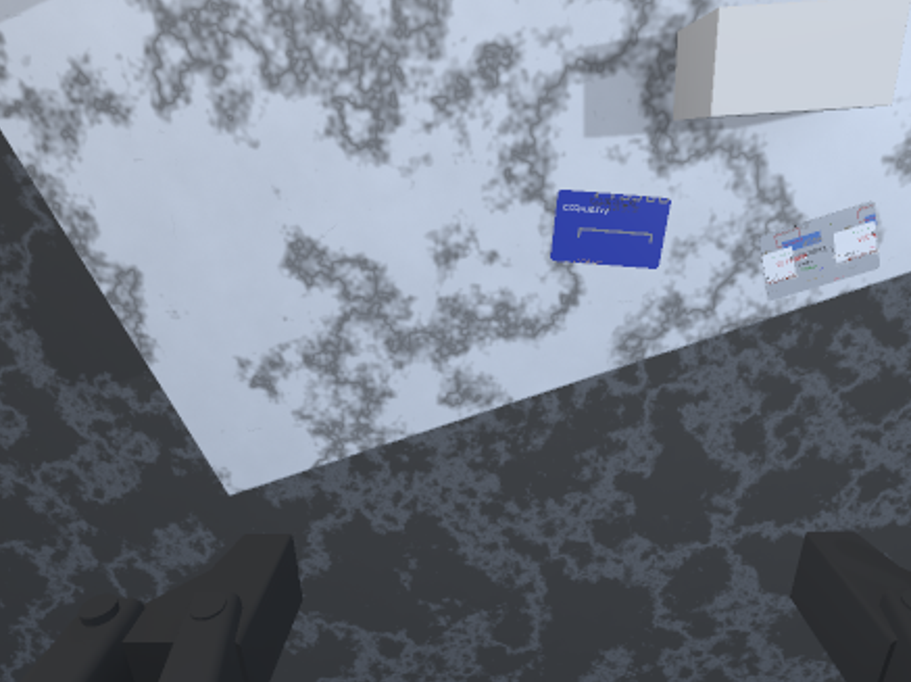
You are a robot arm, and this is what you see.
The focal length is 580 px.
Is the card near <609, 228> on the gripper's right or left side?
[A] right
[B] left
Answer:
A
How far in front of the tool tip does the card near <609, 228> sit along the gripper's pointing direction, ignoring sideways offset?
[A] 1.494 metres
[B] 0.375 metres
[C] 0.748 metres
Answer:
B
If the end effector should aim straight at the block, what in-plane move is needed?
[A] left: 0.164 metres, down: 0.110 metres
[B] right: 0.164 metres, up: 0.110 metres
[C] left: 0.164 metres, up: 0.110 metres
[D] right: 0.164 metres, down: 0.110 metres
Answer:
B
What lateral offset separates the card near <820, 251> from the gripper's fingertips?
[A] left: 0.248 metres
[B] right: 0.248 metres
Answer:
B
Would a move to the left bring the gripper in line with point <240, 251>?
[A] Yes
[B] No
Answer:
A
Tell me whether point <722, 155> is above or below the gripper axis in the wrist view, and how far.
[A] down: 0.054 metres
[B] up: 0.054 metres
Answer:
B
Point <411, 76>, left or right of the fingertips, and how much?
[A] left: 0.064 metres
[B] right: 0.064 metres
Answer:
A
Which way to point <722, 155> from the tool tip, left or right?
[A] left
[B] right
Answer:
B
